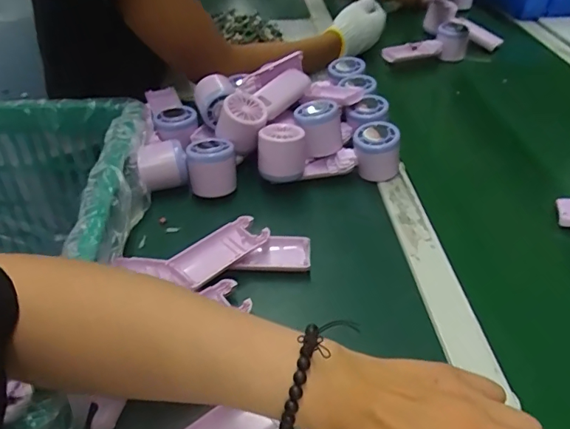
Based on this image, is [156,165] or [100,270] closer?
[100,270]

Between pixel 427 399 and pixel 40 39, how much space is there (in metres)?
0.848

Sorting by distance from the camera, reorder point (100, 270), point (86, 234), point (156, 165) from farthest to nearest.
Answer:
point (156, 165), point (86, 234), point (100, 270)

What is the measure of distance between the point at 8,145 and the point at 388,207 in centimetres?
51.8

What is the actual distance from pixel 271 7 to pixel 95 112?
0.666 meters

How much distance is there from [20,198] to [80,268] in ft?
1.592

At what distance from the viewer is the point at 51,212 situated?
0.742m

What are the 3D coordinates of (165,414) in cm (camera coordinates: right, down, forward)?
(-9.4, 15.8, 38.2)

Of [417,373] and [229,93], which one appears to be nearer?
[417,373]

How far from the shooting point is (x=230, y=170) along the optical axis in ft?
1.822

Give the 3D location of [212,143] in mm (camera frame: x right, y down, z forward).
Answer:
(-87, -85, 576)

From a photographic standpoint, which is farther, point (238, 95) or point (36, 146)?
point (36, 146)

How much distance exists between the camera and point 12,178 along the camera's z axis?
0.703 meters

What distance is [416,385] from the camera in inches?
11.40

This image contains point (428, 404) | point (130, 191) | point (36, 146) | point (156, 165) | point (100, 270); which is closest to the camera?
point (428, 404)

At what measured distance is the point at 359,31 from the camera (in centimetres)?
86.0

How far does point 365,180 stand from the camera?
0.613 meters

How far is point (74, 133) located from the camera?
68.1 centimetres

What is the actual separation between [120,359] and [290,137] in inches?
13.15

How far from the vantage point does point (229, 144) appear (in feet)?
1.859

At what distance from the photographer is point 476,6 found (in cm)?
109.3

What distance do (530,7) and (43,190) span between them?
104.2 cm

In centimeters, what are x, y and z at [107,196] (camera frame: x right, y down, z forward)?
(-17.2, -1.8, 46.9)
